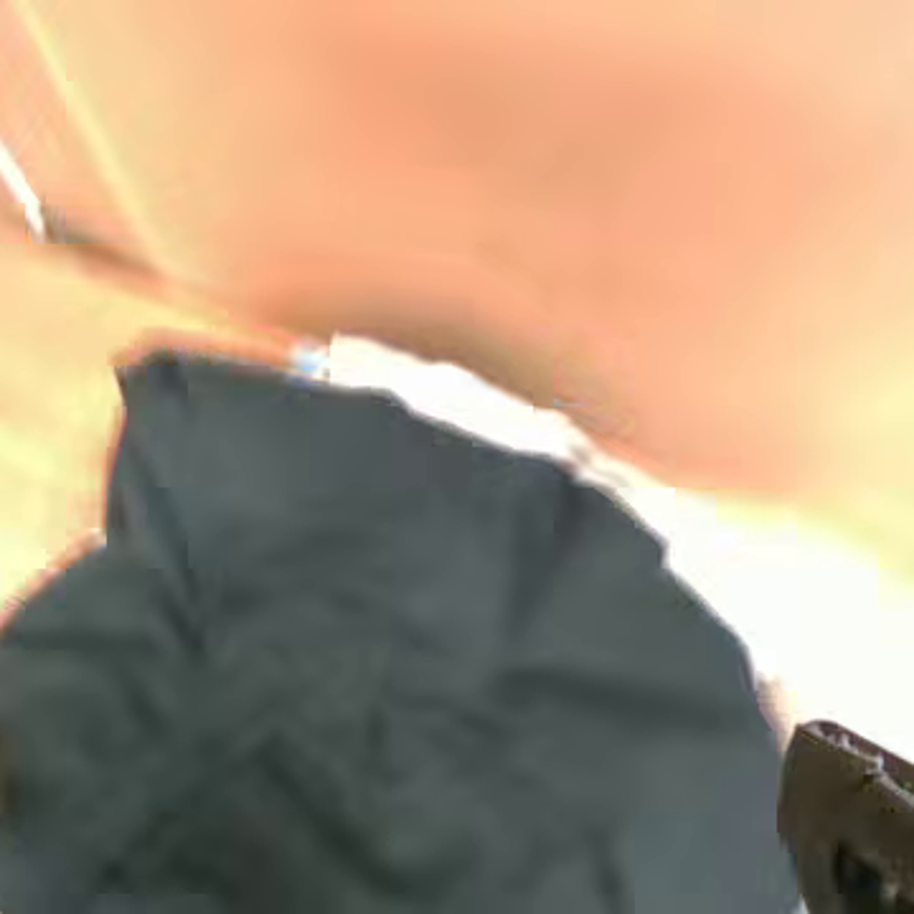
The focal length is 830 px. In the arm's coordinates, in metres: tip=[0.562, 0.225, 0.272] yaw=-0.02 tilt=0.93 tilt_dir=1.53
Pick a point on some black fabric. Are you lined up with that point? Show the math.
Black fabric: at (371, 696)
Spot straight below the gripper: (373, 827)
Offset right in the picture ≈ -0.001 m
Offset up in the picture ≈ 0.039 m
Picture right, in the arm's axes = (cos(yaw), sin(yaw)) = (cos(-0.02), sin(-0.02)) = (1.000, -0.020)
Picture up, in the arm's axes = (-sin(yaw), cos(yaw)) = (0.020, 1.000)
Move = offset right * picture right + offset up * picture up = -0.001 * (1.000, -0.020) + 0.039 * (0.020, 1.000) = (0.000, 0.039) m
New position = tip + move = (0.562, 0.225) + (0.000, 0.039) = (0.562, 0.264) m
Distance to move = sqrt(0.000^2 + 0.039^2) = 0.039 m
Lined up (within 0.02 m)? 0.039 >= 0.02, so no
